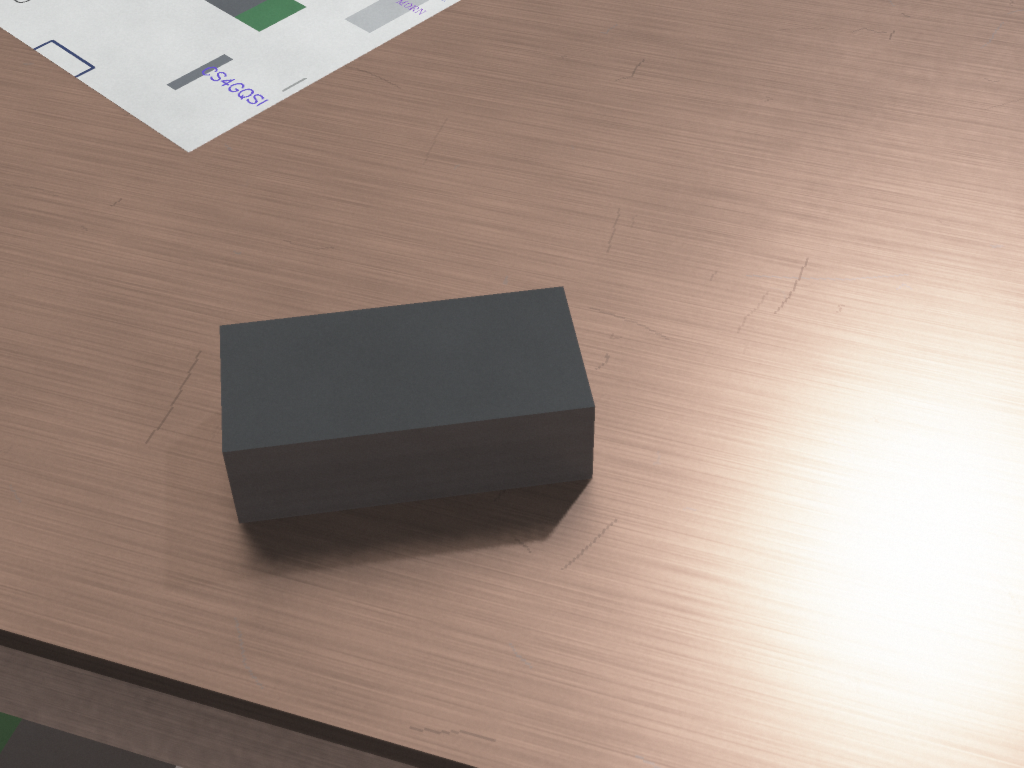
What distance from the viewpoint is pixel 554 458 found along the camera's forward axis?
0.278 m

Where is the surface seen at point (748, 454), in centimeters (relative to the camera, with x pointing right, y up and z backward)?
(4.6, -1.4, -28.8)

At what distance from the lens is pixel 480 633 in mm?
259

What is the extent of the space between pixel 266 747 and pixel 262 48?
20.4 cm

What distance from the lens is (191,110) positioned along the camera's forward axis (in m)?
0.370

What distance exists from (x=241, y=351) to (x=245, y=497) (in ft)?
0.094

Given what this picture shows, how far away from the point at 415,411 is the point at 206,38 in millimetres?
170

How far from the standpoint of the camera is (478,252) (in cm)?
33.1

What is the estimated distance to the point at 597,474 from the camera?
0.285 meters

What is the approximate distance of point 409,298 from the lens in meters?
0.321

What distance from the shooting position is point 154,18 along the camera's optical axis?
1.314 ft

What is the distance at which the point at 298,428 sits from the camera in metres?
0.267

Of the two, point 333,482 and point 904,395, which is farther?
point 904,395

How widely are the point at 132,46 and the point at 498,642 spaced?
0.214 meters

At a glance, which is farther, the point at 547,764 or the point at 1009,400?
the point at 1009,400

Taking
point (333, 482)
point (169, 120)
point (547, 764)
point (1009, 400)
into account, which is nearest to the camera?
point (547, 764)

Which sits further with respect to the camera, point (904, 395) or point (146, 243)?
point (146, 243)

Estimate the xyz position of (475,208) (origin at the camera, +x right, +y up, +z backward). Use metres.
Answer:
(-0.008, 0.041, -0.342)

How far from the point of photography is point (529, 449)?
27.5cm

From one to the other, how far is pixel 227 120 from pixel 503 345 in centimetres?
12.5

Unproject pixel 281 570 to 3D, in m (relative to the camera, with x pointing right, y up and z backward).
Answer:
(-0.042, -0.034, -0.270)

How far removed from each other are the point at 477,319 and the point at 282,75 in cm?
12.7

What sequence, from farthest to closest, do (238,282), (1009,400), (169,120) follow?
(169,120) > (238,282) > (1009,400)
